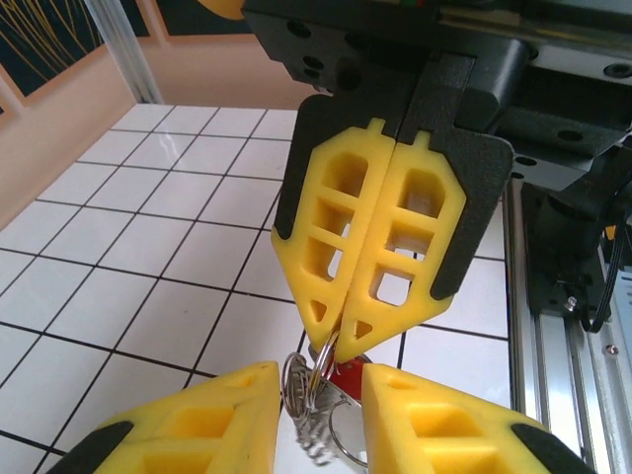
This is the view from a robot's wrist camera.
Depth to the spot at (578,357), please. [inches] 14.1
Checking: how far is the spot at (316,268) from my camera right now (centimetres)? 11.3
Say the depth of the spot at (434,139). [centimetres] 9.0
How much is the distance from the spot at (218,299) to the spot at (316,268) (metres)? 0.361
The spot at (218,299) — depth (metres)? 0.451
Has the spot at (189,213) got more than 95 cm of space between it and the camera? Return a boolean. False
